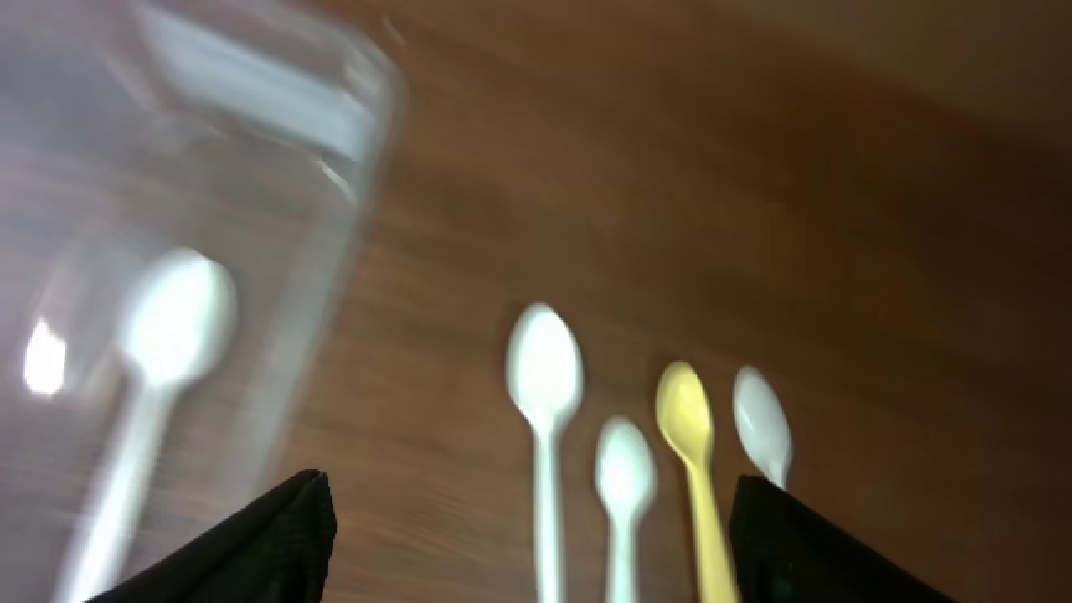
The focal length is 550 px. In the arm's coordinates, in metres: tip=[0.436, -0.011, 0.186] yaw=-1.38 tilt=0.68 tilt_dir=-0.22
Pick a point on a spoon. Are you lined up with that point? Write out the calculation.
Spoon: pixel (176, 317)
Spot straight below the gripper: (415, 436)
Gap right in the picture ≈ -0.113 m
Gap up in the picture ≈ 0.055 m
Picture right, in the arm's axes = (cos(yaw), sin(yaw)) = (cos(-1.38), sin(-1.38)) = (0.190, -0.982)
Picture up, in the arm's axes = (-sin(yaw), cos(yaw)) = (0.982, 0.190)
Move = gap right × picture right + gap up × picture up = -0.113 × (0.190, -0.982) + 0.055 × (0.982, 0.190) = (0.033, 0.121) m
Target = tip + move = (0.436, -0.011) + (0.033, 0.121) = (0.469, 0.110) m
Length of the move = √(0.033² + 0.121²) = 0.125 m
Lined up (within 0.02 m)? 0.125 ≥ 0.02, so no
